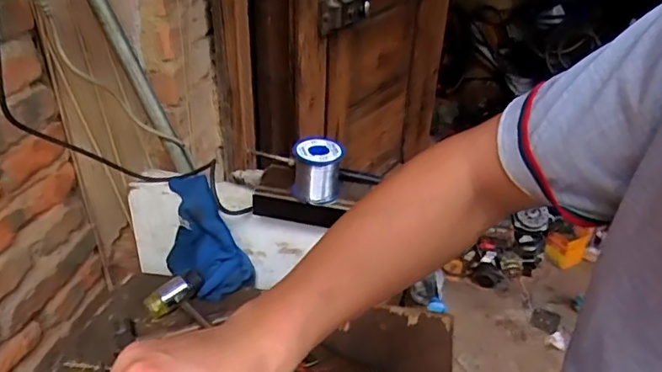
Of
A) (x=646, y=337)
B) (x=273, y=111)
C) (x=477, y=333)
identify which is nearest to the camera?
(x=646, y=337)

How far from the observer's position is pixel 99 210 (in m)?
0.887

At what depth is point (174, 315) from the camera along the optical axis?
26.72 inches

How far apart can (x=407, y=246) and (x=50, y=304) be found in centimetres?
68.4

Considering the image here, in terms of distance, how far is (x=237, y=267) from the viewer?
2.369ft

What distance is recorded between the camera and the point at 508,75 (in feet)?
6.027

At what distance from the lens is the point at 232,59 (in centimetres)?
87.3

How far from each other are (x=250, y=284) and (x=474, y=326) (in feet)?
3.202

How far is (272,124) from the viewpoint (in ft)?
3.260

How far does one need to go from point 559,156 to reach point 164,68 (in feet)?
1.902

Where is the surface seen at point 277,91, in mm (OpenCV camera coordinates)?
(-100, -176, 973)

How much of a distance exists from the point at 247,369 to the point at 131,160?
594 mm

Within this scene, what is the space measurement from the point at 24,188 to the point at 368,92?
632 millimetres

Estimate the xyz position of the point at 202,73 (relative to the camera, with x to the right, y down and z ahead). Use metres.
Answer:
(-0.205, -0.180, 0.835)

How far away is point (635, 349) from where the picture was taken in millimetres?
292

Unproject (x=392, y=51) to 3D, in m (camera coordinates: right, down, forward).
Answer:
(0.123, -0.270, 1.051)

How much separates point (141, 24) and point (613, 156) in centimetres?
59.5

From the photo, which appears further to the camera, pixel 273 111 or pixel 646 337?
pixel 273 111

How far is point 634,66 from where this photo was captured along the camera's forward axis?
0.960 feet

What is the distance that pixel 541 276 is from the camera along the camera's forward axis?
156.5 cm

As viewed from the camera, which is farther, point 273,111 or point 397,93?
point 397,93

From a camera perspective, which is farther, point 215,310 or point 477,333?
point 477,333

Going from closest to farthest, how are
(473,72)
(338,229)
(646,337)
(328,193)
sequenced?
1. (646,337)
2. (338,229)
3. (328,193)
4. (473,72)
